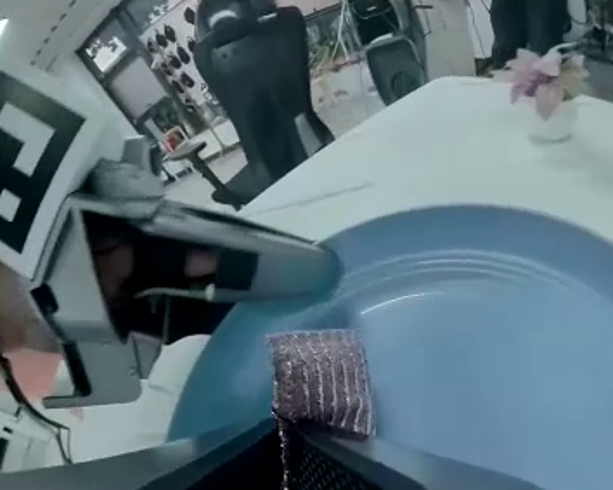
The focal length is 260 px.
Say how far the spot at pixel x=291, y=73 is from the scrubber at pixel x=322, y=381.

Around 42.1 inches.

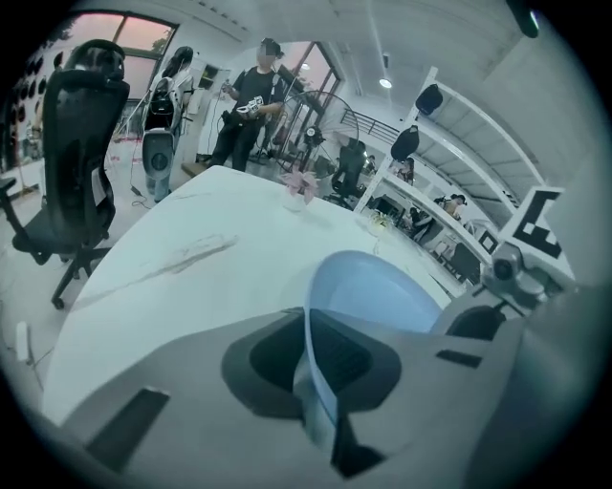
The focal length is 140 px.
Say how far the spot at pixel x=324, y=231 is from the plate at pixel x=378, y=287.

Around 6.0 inches.

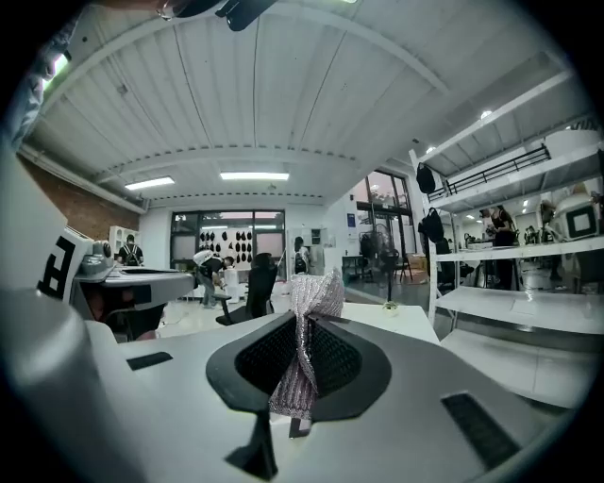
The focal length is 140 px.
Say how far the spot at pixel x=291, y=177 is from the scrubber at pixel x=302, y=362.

Around 132.0 inches.

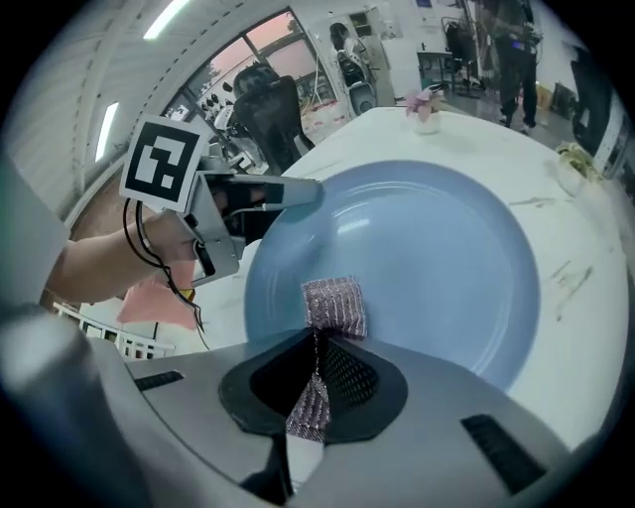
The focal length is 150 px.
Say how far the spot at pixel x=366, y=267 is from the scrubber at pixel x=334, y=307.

Around 2.3 inches.

